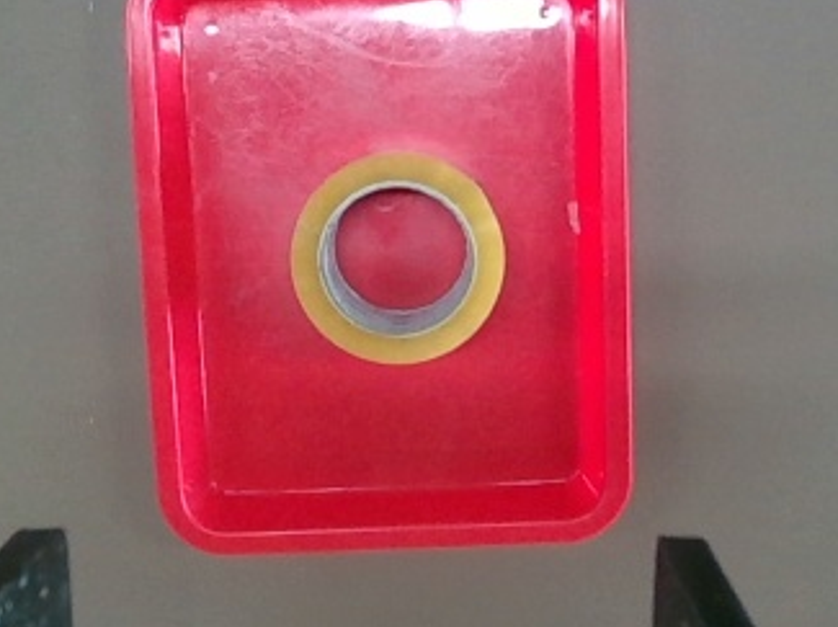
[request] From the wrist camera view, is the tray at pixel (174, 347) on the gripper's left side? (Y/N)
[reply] Y
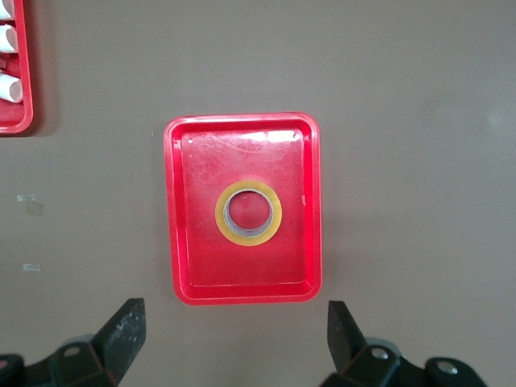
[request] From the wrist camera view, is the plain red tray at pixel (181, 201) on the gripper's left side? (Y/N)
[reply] Y
